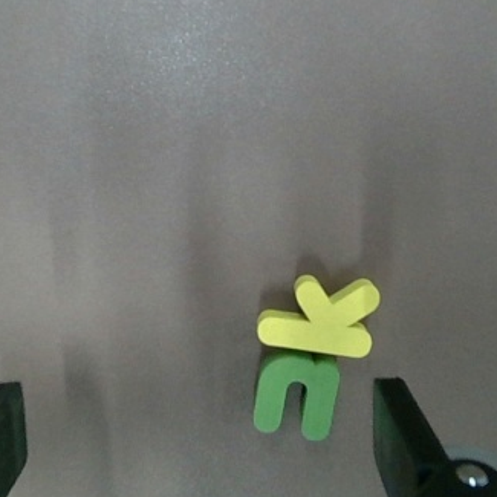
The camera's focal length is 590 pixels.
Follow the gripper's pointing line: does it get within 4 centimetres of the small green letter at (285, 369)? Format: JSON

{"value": true}

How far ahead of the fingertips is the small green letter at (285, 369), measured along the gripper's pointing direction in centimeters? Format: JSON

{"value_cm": 0.9}

